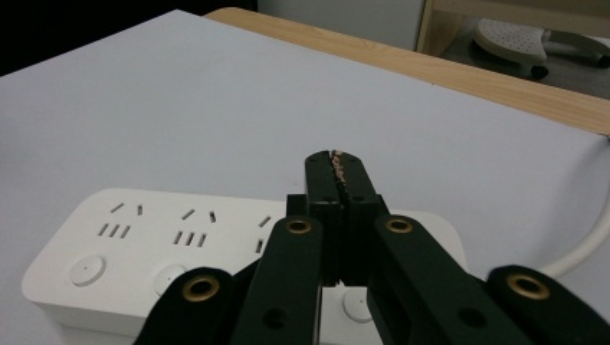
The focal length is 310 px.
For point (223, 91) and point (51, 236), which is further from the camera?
point (223, 91)

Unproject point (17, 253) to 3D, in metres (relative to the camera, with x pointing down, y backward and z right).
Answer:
(0.049, -0.188, -0.173)

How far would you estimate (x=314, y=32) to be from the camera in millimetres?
451

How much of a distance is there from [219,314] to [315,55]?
0.352m

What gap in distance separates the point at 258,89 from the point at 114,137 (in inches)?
5.48

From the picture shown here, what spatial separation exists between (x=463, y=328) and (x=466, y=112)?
0.260 m

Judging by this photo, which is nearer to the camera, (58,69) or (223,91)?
(223,91)

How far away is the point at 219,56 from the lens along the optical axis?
38.0 centimetres

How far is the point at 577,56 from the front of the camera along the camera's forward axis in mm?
1556

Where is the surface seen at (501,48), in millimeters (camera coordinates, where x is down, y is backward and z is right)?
(-588, -1470, 933)

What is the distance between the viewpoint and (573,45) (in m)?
1.544

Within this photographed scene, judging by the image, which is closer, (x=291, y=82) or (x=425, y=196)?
(x=425, y=196)

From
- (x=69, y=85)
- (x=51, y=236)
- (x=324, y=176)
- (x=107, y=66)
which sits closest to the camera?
(x=324, y=176)

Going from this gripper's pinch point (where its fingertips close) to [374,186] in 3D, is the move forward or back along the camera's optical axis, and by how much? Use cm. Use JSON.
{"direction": "forward", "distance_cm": 10.3}

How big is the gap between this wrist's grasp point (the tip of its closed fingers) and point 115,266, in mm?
108

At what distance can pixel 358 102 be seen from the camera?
11.43 inches

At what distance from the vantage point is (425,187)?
212mm

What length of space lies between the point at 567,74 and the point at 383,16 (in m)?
0.915

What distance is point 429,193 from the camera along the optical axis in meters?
0.209

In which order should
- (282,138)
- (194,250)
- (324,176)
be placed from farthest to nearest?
(282,138) > (194,250) > (324,176)

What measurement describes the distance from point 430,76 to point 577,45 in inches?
69.78

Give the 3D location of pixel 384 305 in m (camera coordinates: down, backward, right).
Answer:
(0.030, -0.069, 0.018)

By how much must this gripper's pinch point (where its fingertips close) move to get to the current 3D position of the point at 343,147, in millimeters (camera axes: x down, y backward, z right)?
(-26, -136, 22)

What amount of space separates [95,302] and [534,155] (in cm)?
28.3

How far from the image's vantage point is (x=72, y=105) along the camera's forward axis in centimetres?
31.3

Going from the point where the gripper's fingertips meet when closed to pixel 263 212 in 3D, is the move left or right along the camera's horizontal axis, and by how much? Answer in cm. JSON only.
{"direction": "left", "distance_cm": 3.0}

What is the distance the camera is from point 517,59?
56.81 inches
